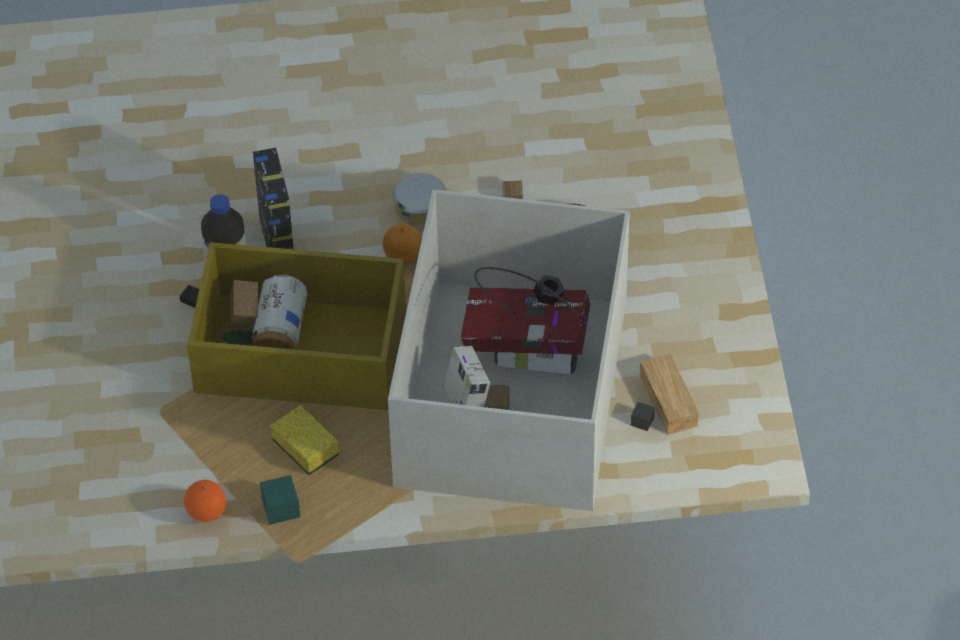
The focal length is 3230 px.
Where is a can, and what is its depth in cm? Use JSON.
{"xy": [415, 196], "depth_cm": 512.4}
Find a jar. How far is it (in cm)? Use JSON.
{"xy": [280, 313], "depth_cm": 489.2}
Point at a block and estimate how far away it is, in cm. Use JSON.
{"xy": [669, 394], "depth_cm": 487.7}
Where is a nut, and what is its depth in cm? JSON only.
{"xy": [550, 284], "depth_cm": 487.4}
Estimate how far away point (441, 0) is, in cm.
543.5
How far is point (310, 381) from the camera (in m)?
4.874
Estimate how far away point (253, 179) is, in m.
5.197
